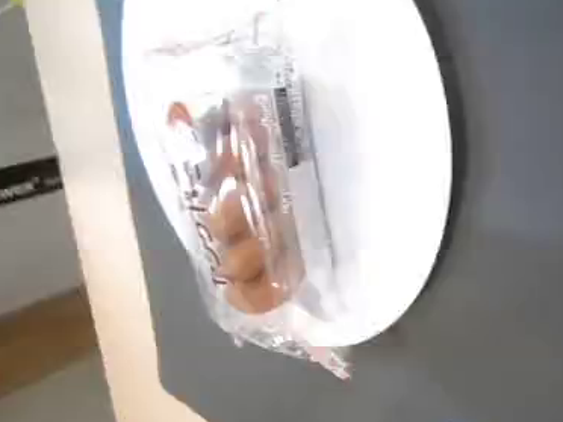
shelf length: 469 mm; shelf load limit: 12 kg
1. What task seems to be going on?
A clear plastic package of brown, rounded items is being placed on or picked up from a white plate.
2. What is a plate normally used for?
Holding or serving food
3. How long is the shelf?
469 mm
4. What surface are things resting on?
A dark grey mat or tabletop
5. Let me know the depth of the dish at pixel column 370, row 126. No need to be exact.
Its depth is about 200 mm.
